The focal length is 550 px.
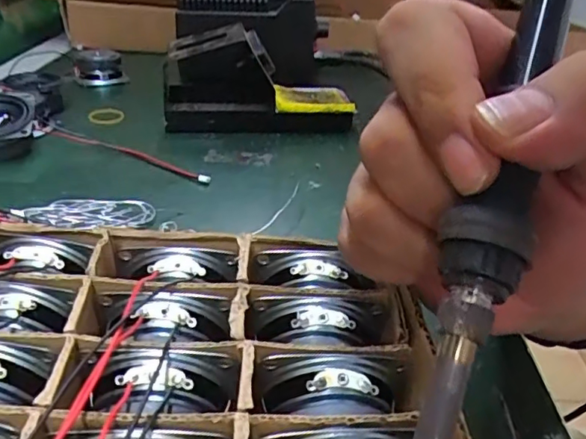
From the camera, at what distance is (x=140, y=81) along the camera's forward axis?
1.895ft

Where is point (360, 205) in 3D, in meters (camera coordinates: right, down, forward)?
(0.019, -0.004, 0.158)

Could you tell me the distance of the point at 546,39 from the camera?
14.8cm

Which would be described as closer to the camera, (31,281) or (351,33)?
(31,281)

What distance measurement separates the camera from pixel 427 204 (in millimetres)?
148

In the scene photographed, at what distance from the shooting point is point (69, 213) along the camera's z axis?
314 millimetres

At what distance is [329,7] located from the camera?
0.61 meters

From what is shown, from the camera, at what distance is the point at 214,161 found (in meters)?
0.41

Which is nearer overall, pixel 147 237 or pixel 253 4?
pixel 147 237

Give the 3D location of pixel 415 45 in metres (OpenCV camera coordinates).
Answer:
(0.031, -0.044, 0.139)

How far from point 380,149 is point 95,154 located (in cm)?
31.1

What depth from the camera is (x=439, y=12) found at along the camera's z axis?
0.459 feet

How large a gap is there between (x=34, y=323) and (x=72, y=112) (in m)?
0.35

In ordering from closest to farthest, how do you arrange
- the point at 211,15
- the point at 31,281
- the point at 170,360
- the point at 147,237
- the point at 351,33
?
the point at 170,360 → the point at 31,281 → the point at 147,237 → the point at 211,15 → the point at 351,33

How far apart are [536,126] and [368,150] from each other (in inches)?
1.71

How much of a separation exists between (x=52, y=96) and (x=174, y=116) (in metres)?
0.11

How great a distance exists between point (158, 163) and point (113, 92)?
0.19m

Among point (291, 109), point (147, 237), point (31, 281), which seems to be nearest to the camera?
point (31, 281)

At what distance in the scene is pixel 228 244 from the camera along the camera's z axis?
9.22 inches

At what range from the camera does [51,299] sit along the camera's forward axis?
0.19 meters

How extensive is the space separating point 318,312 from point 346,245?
3.2 cm

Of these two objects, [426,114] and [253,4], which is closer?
[426,114]

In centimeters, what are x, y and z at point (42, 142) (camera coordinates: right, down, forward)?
(-18.4, -5.6, 40.3)
